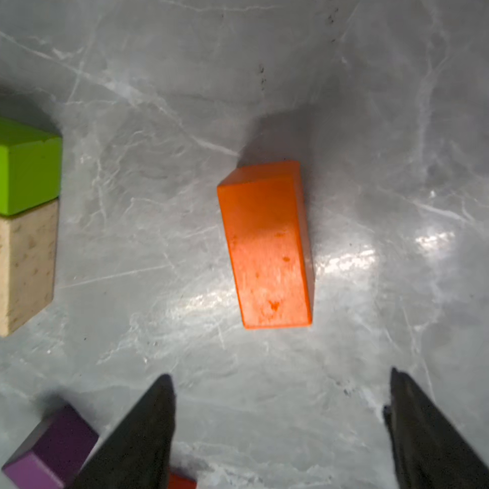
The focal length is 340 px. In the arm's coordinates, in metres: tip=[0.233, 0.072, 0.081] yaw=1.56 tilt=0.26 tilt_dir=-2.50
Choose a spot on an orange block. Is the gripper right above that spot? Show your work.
Orange block: at (266, 245)
Going straight down, the gripper lands at: (286, 305)
Gap right in the picture ≈ -0.008 m
Gap up in the picture ≈ 0.025 m
Picture right, in the arm's axes = (cos(yaw), sin(yaw)) = (cos(1.56), sin(1.56)) = (0.011, 1.000)
Picture up, in the arm's axes = (-sin(yaw), cos(yaw)) = (-1.000, 0.011)
Move = gap right × picture right + gap up × picture up = -0.008 × (0.011, 1.000) + 0.025 × (-1.000, 0.011) = (-0.025, -0.008) m
Goal = tip + move = (0.233, 0.072) + (-0.025, -0.008) = (0.208, 0.064) m
Length of the move = √((-0.025)² + (-0.008)²) = 0.026 m
Lined up (within 0.02 m)? 0.026 ≥ 0.02, so no
